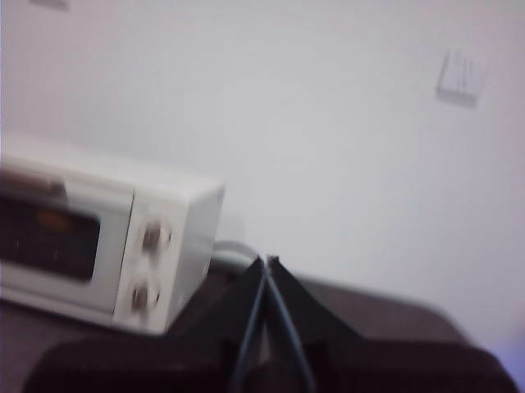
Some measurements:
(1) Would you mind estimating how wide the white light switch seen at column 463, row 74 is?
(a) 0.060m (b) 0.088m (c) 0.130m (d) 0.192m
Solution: (b) 0.088m
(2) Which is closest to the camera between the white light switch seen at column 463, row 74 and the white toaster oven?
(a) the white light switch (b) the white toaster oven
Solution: (b) the white toaster oven
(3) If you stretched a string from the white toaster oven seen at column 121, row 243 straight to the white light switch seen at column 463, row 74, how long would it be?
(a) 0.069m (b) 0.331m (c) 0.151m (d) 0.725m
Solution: (d) 0.725m
